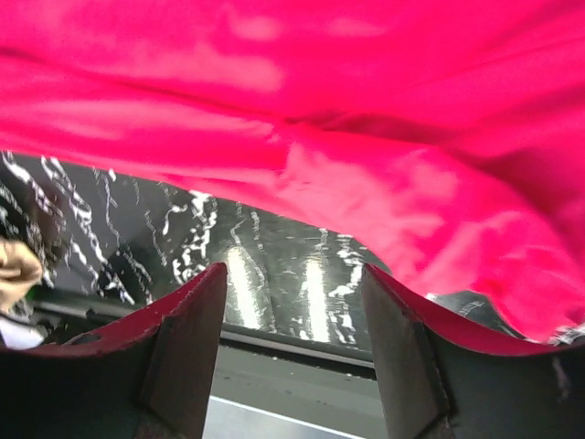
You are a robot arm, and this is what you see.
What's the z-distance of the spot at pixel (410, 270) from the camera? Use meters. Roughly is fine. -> 0.25 m
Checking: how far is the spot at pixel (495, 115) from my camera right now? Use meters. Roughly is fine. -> 0.19 m
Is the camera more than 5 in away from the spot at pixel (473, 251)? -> Yep
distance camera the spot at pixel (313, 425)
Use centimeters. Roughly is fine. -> 46 cm
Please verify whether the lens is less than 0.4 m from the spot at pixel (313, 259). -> Yep
